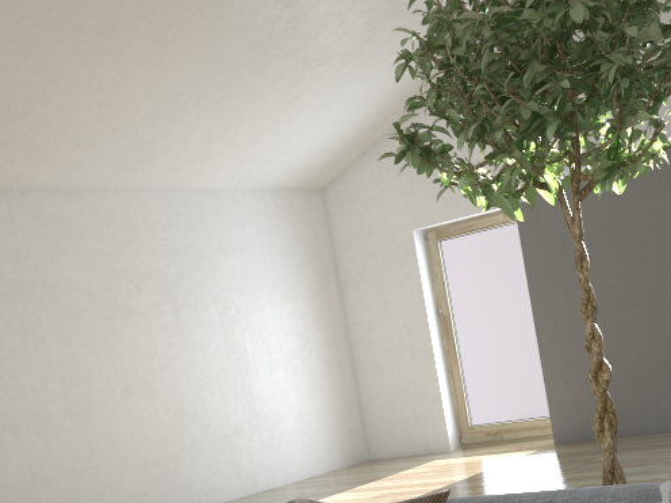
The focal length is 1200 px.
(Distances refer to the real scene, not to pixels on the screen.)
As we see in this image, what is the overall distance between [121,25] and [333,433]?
16.5 feet

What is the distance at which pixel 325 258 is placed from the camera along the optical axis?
39.6 feet

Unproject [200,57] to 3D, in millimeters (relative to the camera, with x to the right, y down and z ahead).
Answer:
(-972, -1380, 8904)

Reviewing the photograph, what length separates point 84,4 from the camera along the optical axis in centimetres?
769

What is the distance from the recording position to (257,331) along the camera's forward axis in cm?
1108

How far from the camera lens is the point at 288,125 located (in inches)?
417

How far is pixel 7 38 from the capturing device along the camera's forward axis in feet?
24.9

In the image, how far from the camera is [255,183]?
37.2 ft

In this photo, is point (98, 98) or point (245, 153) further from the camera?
point (245, 153)

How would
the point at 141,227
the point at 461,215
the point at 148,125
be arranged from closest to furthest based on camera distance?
the point at 148,125, the point at 141,227, the point at 461,215

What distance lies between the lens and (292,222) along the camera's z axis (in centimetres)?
1180

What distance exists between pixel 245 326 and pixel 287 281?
792mm

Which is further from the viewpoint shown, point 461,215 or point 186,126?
point 461,215

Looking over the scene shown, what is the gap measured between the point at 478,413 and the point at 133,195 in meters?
3.89

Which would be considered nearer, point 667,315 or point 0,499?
point 0,499

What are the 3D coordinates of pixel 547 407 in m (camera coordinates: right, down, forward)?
(1.95, 1.44, 11.03)

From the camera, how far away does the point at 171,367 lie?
1014 centimetres

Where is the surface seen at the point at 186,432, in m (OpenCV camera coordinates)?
(-1.28, 1.53, 10.12)

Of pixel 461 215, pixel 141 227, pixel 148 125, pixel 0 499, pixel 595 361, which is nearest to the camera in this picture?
pixel 595 361

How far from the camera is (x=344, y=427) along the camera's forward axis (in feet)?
38.7

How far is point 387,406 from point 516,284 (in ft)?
5.93

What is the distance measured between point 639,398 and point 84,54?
517 centimetres

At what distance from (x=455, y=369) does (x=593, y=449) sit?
7.72 feet
